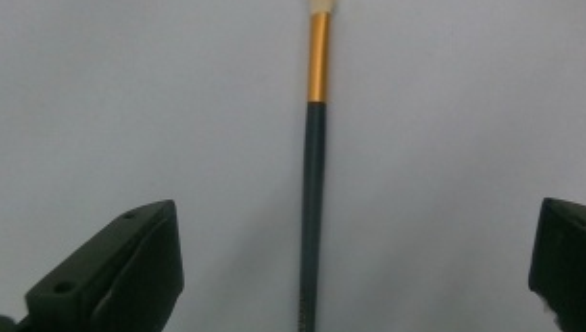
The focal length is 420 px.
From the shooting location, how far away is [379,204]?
157 millimetres

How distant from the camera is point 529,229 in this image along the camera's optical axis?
0.156 metres

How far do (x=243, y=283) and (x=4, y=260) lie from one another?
0.289 ft

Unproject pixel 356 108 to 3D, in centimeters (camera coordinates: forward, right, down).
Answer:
(16.3, 2.5, -2.2)

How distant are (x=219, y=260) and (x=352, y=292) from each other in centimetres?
5.1

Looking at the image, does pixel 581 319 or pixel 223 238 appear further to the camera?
pixel 223 238

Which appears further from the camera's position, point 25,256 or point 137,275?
point 25,256

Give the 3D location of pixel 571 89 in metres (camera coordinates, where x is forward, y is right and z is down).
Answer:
(0.163, 0.112, -0.031)

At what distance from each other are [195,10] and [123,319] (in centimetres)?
13.1

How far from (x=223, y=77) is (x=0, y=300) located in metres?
0.116

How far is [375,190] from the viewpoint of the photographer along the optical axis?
158 mm

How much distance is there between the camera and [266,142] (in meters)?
0.161

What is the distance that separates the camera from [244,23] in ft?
0.548

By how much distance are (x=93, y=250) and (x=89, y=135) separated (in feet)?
0.332

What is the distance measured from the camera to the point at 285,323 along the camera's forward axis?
0.152 meters

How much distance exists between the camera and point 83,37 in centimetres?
16.6

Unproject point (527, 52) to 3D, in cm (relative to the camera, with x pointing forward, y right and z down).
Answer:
(16.5, 9.4, -4.6)

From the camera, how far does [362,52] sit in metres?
0.165

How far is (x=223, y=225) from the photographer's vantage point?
0.514 feet

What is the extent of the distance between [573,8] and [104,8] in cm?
18.7
